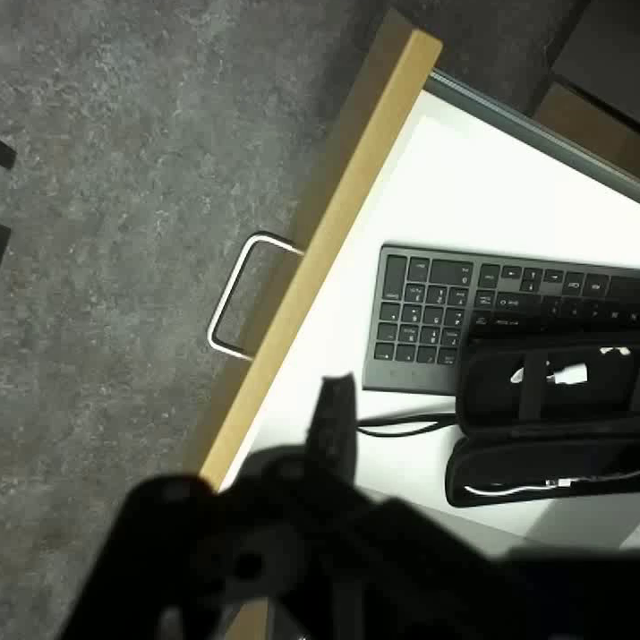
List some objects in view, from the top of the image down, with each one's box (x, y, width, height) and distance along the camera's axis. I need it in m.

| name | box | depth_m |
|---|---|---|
| open wooden drawer | [185, 11, 257, 477] | 0.353 |
| black cable | [357, 413, 100, 25] | 0.618 |

